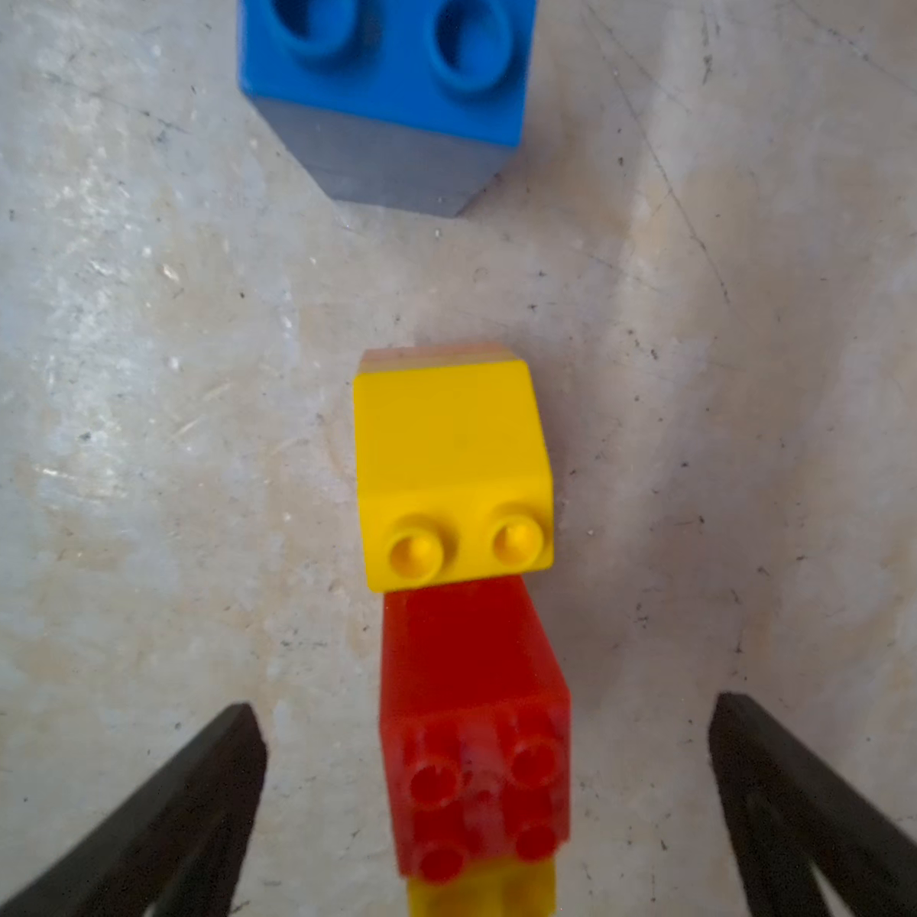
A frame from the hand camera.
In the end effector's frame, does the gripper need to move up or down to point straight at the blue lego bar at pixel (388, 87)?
Up
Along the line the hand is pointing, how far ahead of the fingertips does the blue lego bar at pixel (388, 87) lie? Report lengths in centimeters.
1.0 centimeters
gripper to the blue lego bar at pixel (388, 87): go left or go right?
Left
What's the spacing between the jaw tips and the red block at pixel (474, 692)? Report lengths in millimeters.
17 millimeters
